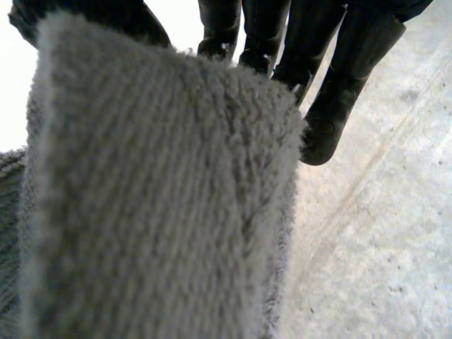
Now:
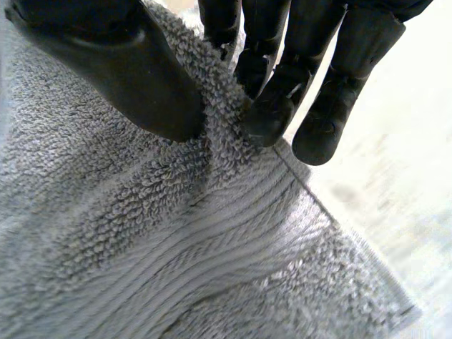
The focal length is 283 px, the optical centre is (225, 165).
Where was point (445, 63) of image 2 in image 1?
out of view
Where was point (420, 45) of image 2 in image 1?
out of view
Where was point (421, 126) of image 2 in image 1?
out of view
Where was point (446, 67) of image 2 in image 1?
out of view
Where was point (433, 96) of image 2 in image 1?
out of view
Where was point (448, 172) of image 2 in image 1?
out of view
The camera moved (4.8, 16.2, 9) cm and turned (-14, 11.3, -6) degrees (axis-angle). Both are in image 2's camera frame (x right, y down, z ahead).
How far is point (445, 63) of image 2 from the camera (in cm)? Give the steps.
Same point in image 1: out of view, so can't triangulate
Depth ≈ 60.2 cm
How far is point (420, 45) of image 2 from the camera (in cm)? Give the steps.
Same point in image 1: out of view, so can't triangulate
Depth ≈ 62.2 cm
